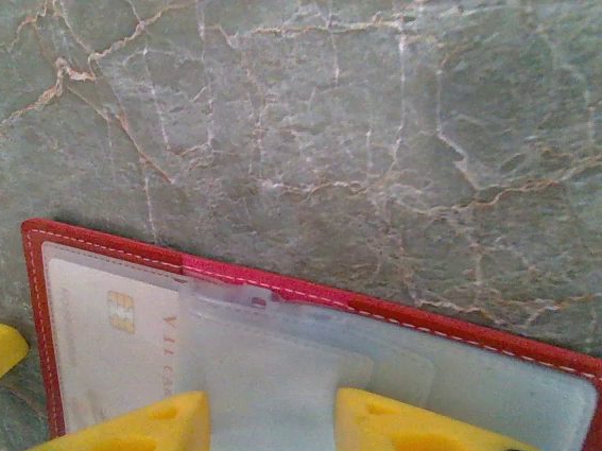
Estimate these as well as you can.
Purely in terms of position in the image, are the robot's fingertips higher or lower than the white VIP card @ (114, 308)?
lower
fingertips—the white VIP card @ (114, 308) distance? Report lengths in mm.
about 52 millimeters
